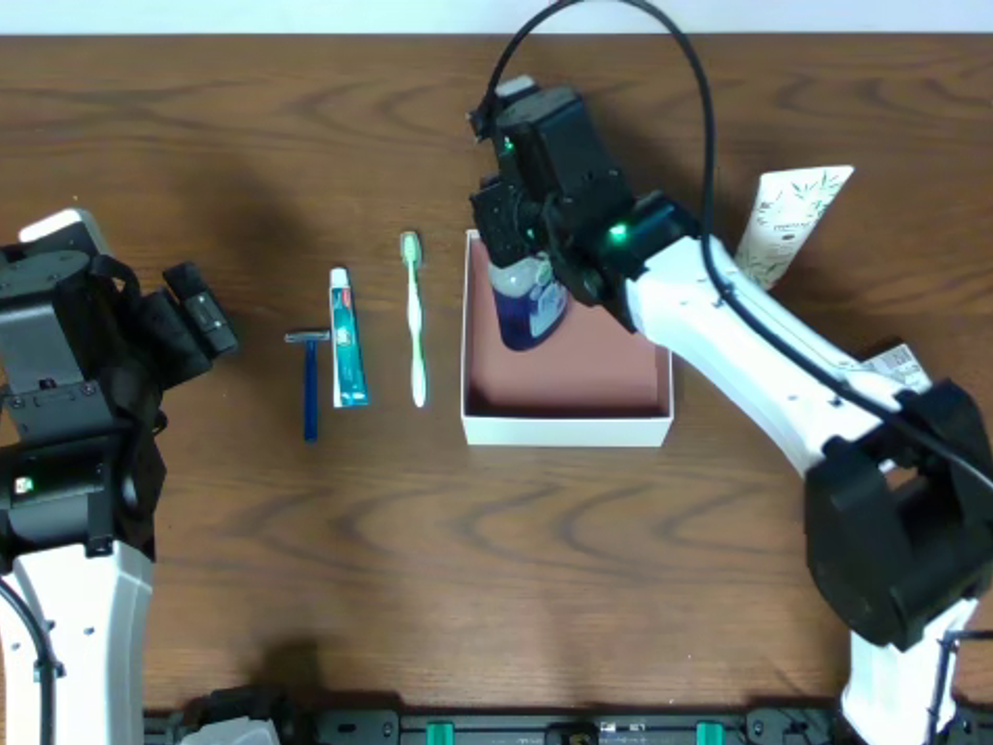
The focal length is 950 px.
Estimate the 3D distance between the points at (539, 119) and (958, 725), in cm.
51.5
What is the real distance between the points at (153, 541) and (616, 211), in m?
0.360
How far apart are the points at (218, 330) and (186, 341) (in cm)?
2.8
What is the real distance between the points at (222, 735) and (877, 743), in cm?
45.4
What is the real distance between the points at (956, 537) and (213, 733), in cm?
50.0
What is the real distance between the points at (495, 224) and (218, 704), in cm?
41.8
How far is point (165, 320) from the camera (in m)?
0.628
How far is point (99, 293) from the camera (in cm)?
52.3
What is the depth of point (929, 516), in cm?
50.5
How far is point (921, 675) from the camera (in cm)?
57.1
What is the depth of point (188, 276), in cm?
64.5
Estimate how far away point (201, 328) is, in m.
0.658
